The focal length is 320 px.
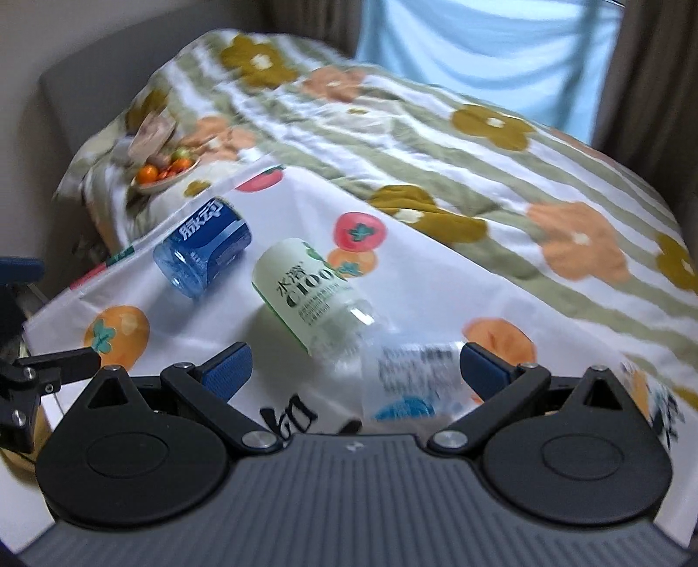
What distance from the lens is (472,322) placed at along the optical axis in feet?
0.919

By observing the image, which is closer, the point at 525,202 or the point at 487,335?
the point at 487,335

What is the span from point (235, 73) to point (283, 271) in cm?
105.6

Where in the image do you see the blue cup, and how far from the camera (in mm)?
(203,249), 267 mm

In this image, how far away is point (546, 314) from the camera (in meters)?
0.285

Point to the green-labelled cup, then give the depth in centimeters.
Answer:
(310,297), 22.6 centimeters

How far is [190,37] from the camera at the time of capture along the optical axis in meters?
0.949

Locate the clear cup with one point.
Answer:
[415,380]

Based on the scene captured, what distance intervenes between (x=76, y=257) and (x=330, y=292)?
4.195ft

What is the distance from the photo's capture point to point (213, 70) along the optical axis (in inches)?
36.30

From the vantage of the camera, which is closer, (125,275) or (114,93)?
(125,275)

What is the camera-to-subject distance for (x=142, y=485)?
37mm

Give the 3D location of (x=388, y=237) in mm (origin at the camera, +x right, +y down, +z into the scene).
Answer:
(38, -35, 346)

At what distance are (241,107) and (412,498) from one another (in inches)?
43.82

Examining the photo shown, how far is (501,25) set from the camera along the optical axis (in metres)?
0.938

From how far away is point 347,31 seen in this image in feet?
4.074

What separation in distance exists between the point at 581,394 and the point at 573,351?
9.86 inches

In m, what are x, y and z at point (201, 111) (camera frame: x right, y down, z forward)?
(-0.482, -0.506, 0.859)

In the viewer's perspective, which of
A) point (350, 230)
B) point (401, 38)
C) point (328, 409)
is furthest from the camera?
point (401, 38)

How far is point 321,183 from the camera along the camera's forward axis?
1.385 ft
